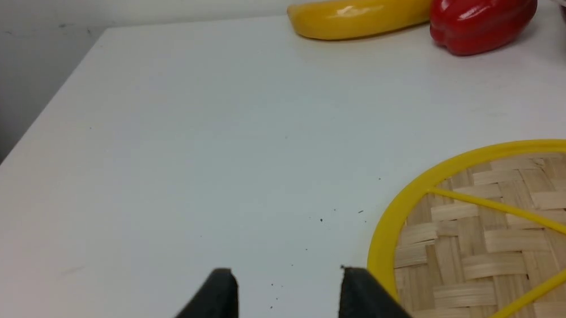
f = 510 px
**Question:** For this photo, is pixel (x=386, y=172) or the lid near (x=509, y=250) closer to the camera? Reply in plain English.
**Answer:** the lid near (x=509, y=250)

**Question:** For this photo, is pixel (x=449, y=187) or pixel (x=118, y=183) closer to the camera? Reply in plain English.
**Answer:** pixel (x=449, y=187)

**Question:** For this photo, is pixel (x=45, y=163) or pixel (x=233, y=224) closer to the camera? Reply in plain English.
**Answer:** pixel (x=233, y=224)

